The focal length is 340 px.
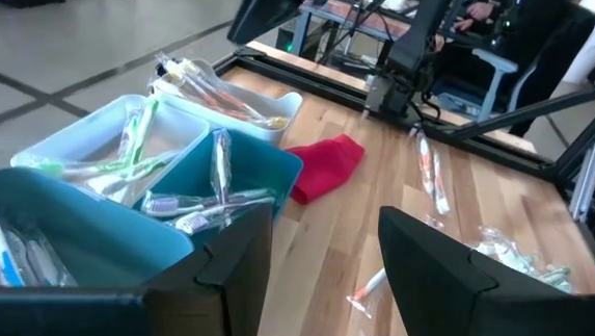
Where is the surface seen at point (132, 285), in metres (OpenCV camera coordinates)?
(-0.155, 0.110, 0.314)

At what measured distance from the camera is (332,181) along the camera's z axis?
0.50m

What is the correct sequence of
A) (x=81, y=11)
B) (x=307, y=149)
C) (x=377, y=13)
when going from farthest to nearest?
(x=81, y=11) > (x=377, y=13) > (x=307, y=149)

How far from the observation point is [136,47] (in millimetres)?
2657

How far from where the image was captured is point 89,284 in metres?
0.31

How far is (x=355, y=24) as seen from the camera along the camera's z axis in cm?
157.9

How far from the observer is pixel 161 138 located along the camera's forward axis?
0.47 m

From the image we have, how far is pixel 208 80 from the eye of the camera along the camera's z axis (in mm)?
528

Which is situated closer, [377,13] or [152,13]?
[377,13]

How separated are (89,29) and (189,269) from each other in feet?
10.86

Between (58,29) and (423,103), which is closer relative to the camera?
(423,103)

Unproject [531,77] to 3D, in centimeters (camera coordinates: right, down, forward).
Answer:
(114.1, -44.1, 162.6)

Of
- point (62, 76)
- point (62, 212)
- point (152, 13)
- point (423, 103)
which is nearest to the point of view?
point (62, 212)

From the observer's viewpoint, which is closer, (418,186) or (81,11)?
(418,186)

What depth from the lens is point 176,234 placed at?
0.28m

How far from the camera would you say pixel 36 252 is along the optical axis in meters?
0.30

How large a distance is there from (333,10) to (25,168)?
1563mm

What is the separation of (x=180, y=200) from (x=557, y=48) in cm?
190.1

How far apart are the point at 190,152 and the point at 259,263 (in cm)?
32.9

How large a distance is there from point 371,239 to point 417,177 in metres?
0.20

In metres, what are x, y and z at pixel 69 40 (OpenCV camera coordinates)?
(-1.713, -0.957, 2.491)

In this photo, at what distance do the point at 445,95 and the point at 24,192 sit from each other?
1866 mm

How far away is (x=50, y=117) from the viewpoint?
1774 mm
